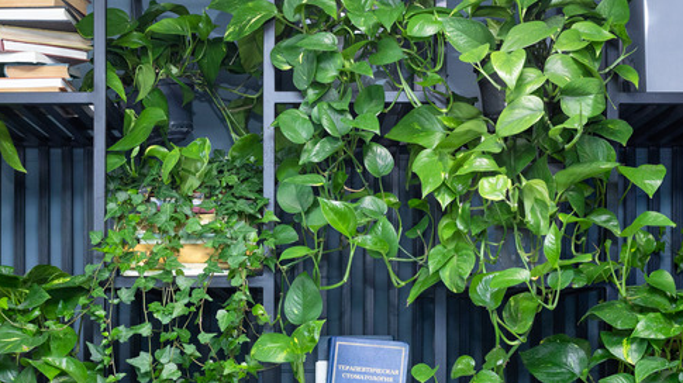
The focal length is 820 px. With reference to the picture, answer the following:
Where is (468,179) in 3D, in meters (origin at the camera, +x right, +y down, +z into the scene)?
(0.25, -0.02, 1.65)

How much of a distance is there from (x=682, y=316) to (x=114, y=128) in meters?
1.35

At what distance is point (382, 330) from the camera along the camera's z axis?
221cm

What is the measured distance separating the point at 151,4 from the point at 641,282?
1464 mm

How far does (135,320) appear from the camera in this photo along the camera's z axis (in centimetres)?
214

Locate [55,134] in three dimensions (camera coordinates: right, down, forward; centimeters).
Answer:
(-73, -15, 206)

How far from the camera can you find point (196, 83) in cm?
209

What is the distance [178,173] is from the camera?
1.78 m

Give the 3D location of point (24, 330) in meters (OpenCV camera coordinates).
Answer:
(-0.62, 0.27, 1.57)

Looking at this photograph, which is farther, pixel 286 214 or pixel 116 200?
pixel 286 214

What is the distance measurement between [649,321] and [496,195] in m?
0.39

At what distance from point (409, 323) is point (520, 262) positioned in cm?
51

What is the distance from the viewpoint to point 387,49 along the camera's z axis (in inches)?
65.5

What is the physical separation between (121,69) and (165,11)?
20cm

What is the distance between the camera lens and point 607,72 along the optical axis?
1.80 m

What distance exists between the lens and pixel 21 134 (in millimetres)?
2057

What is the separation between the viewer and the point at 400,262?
2229mm

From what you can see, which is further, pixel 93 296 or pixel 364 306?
pixel 364 306

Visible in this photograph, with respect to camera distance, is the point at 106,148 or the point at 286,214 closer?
the point at 106,148

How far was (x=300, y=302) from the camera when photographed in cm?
166

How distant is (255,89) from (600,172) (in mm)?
951
